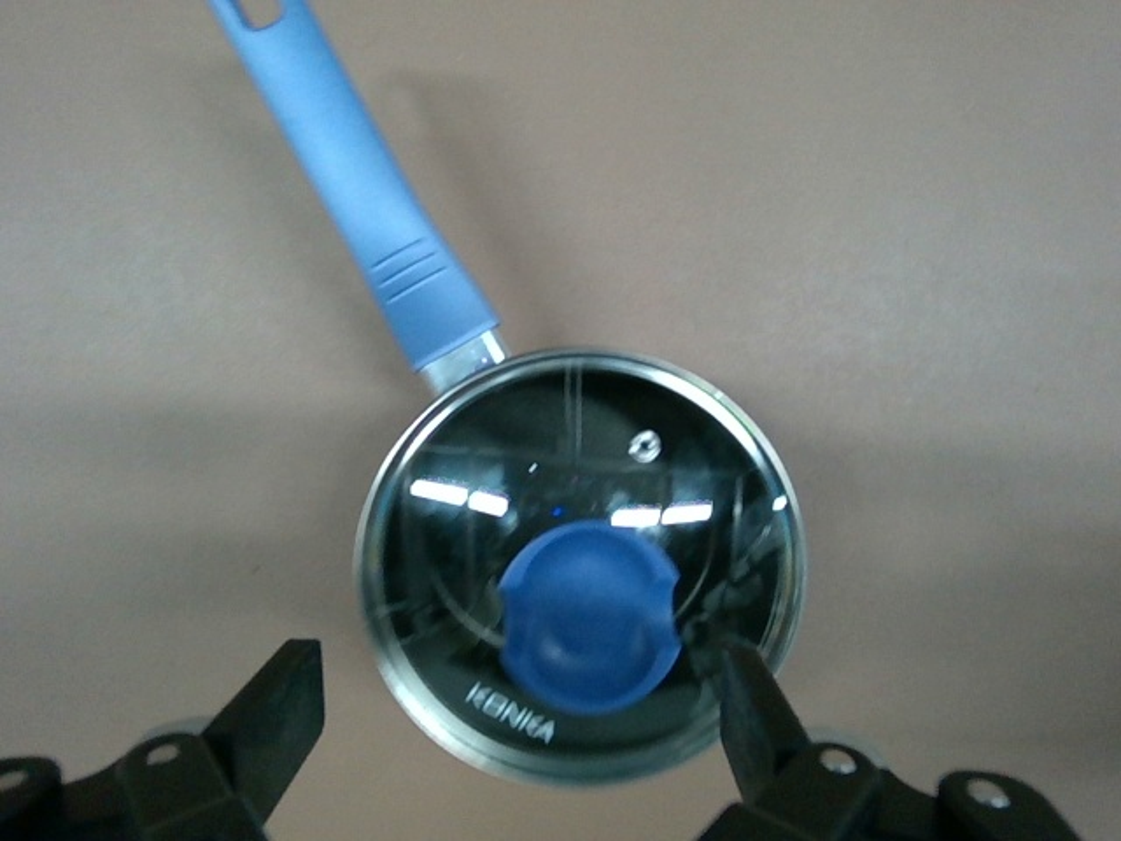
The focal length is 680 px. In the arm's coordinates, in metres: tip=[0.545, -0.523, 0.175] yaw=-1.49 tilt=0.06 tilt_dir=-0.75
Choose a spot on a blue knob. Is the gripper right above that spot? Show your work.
Blue knob: pixel (585, 614)
Spot straight below the gripper: (526, 620)
Error right in the image ≈ 0.018 m
Error up in the image ≈ 0.001 m
Image right, in the arm's axes = (cos(yaw), sin(yaw)) = (cos(-1.49), sin(-1.49)) = (0.081, -0.997)
Image up, in the arm's axes = (-sin(yaw), cos(yaw)) = (0.997, 0.081)
Move = error right × image right + error up × image up = 0.018 × (0.081, -0.997) + 0.001 × (0.997, 0.081) = (0.002, -0.018) m
Goal = tip + move = (0.545, -0.523) + (0.002, -0.018) = (0.547, -0.541) m
Length of the move = √(0.002² + (-0.018)²) = 0.018 m
Lined up (within 0.02 m)? 0.018 < 0.02, so yes
